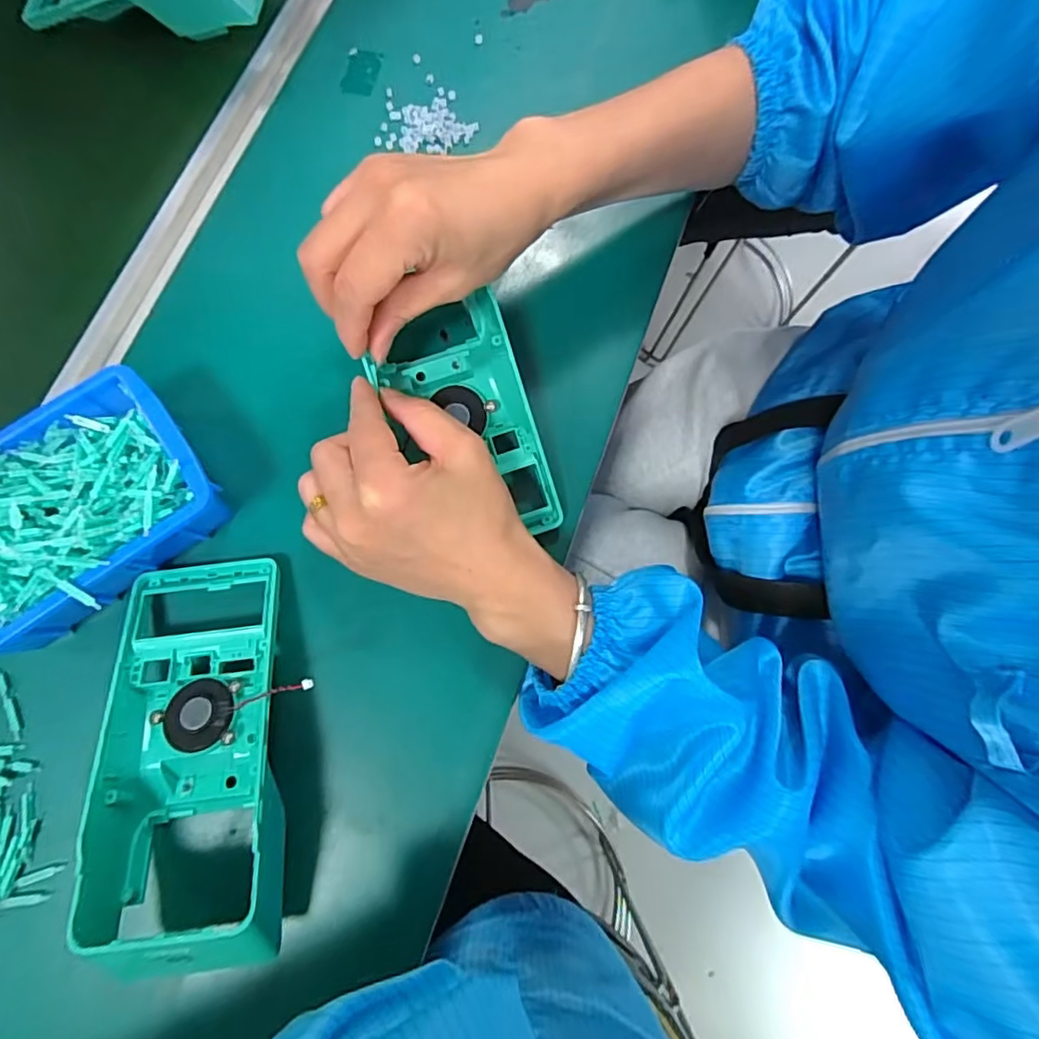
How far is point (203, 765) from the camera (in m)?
0.255
